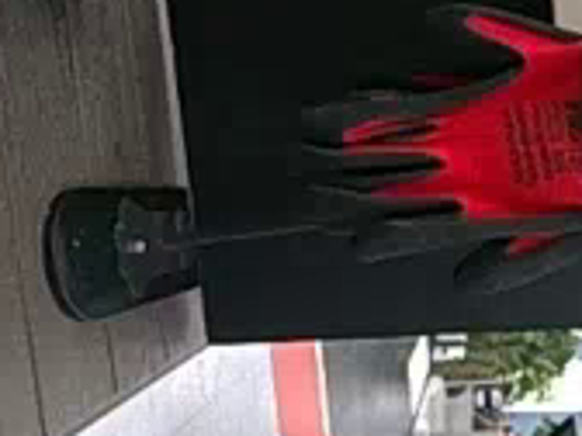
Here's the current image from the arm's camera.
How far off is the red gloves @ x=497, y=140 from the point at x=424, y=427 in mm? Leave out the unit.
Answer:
4643
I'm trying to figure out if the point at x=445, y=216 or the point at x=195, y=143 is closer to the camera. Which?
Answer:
point at x=445, y=216
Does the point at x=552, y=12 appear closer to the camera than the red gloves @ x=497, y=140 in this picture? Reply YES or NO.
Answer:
NO
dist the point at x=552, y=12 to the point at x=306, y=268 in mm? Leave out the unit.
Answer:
228
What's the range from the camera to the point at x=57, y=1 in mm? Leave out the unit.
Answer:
442
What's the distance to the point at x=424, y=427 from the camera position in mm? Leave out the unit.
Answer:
4753
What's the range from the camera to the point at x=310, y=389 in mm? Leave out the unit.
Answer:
3216
